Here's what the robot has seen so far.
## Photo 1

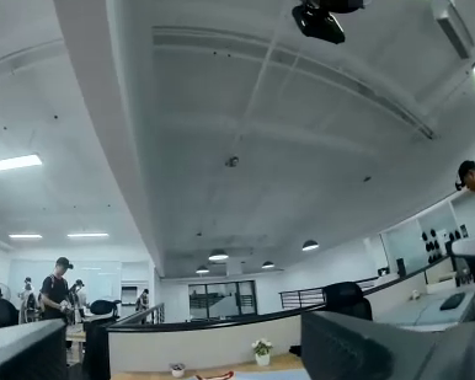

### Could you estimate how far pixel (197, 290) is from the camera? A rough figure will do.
~19 ft.

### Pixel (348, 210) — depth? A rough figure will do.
~20 ft.

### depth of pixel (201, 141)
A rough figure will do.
~10 ft.

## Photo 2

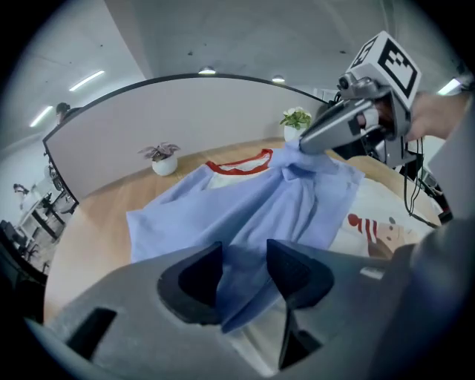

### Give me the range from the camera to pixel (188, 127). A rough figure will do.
~1 ft.

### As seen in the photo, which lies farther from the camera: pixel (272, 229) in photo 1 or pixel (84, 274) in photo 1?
Pixel (272, 229) in photo 1.

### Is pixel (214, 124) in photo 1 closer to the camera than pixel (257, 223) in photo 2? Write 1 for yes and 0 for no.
0

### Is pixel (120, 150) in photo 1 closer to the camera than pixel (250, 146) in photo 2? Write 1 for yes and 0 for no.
0

